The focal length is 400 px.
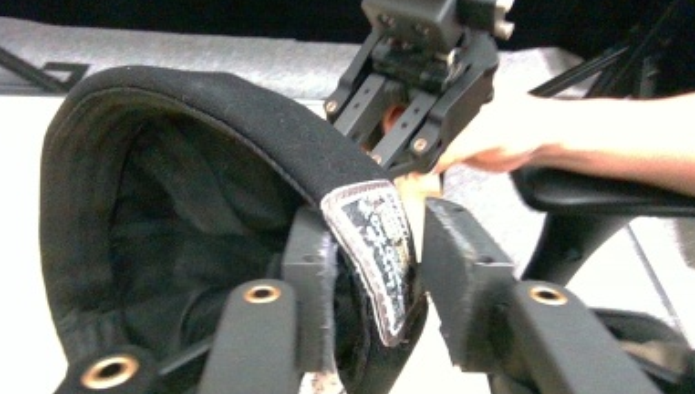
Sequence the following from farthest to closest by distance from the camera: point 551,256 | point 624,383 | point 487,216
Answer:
1. point 487,216
2. point 551,256
3. point 624,383

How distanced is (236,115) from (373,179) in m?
0.036

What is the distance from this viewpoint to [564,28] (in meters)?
1.376

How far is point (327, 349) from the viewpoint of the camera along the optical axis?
0.079 m

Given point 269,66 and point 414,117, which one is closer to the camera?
point 414,117

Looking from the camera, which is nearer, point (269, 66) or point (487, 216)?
point (487, 216)

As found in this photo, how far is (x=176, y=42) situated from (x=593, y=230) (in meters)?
1.536

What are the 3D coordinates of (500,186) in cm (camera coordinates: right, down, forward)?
(48.2, -3.1, 125.0)

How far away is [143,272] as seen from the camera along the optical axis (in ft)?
0.628

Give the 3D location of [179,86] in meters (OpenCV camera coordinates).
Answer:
(-0.042, -0.027, 0.098)

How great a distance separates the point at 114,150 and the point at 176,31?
5.030 feet

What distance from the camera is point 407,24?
0.668 ft

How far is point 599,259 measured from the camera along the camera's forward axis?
45.23 inches

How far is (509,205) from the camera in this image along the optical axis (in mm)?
1207

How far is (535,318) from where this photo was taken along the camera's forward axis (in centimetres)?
6.5

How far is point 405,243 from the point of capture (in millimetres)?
104

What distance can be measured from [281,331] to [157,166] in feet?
0.463

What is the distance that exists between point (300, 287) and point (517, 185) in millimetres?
308

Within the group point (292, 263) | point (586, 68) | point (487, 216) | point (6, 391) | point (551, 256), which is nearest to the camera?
point (292, 263)

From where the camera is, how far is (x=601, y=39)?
4.583 feet

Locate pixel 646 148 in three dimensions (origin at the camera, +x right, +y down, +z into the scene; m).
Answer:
(0.227, -0.037, 0.300)

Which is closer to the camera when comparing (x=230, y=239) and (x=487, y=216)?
(x=230, y=239)

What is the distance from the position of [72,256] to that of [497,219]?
1145 mm
